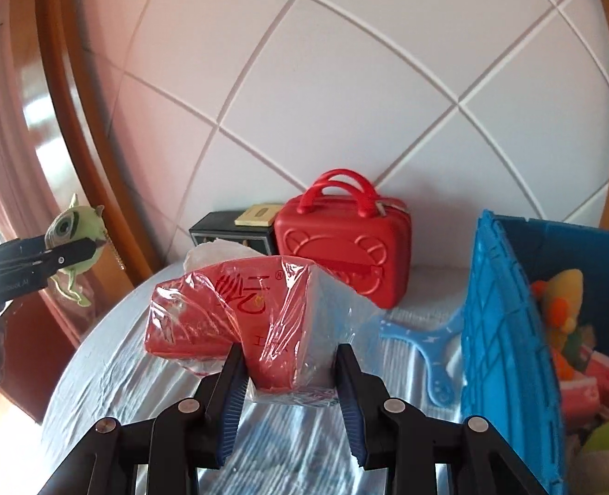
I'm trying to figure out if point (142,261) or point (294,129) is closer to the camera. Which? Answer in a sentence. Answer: Point (294,129) is closer to the camera.
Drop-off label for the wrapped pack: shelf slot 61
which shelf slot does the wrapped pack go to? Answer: Shelf slot 61.
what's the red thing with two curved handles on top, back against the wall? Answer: It's a small red carrying case with an embossed animal face on its front.
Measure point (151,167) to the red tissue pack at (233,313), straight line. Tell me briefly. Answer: Around 97.5 centimetres, point to point.
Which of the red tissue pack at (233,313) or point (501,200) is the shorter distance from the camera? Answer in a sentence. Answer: The red tissue pack at (233,313) is nearer.
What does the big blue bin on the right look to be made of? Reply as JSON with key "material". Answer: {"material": "plastic"}
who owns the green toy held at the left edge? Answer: Can't tell from the photo.
